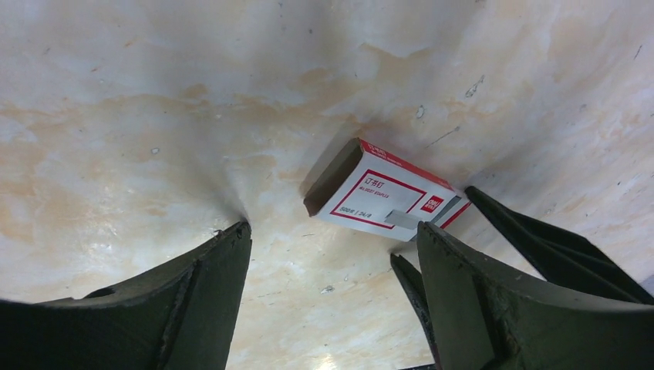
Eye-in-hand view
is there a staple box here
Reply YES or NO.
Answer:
YES
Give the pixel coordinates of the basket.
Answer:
not visible
